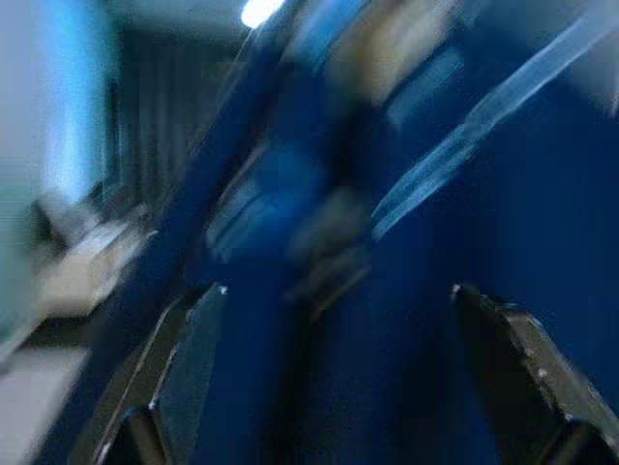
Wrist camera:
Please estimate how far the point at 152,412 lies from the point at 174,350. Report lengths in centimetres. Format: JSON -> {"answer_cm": 1.4}
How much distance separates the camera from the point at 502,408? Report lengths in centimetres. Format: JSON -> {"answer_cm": 8.3}
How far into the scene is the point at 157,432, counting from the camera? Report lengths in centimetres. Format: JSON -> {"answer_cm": 6.7}
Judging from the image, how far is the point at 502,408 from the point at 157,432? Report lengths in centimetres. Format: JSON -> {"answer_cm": 6.9}
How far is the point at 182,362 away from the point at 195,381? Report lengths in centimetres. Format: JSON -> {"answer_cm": 0.9}
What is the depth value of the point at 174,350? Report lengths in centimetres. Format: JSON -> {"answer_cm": 7.8}
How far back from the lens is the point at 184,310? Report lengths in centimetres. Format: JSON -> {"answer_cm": 8.6}
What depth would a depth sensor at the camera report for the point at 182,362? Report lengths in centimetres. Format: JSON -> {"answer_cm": 7.8}
